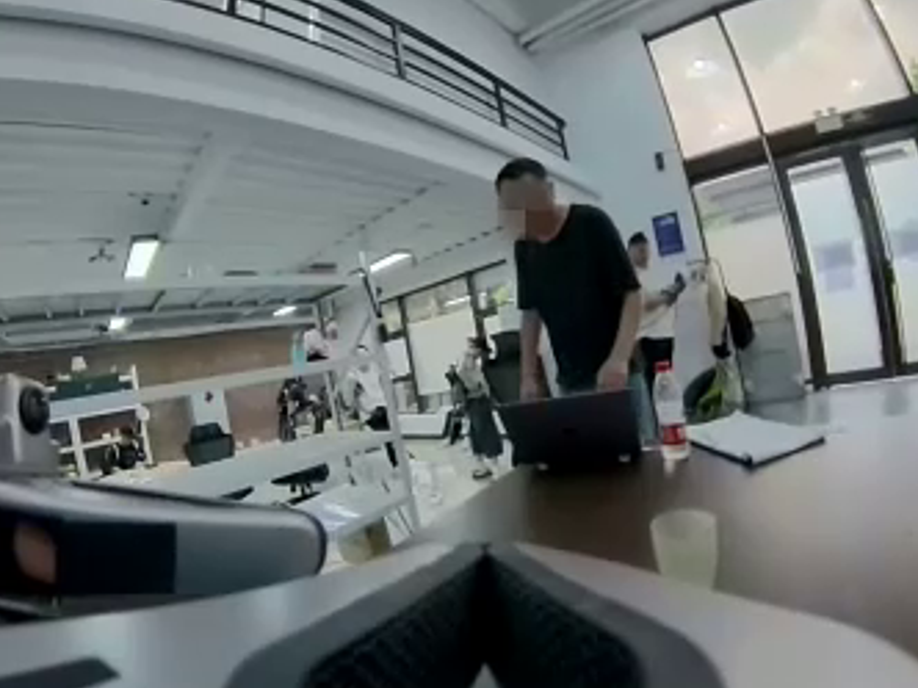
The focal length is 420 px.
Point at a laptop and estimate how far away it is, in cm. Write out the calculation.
Location: (587, 429)
Endpoints: (513, 440), (637, 425)
Span in the image = √((637 − 513)² + (440 − 425)²) = 125 px
True span ≈ 27.8 cm
Depth = focal length × true span ÷ span in the image = 420 × 27.8 ÷ 125 = 93.4 cm
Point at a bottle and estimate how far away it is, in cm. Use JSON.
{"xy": [667, 399], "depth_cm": 87.6}
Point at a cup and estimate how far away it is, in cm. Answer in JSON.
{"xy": [687, 537], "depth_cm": 40.6}
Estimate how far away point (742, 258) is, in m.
3.719
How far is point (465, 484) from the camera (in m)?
3.842
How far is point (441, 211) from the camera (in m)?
4.000
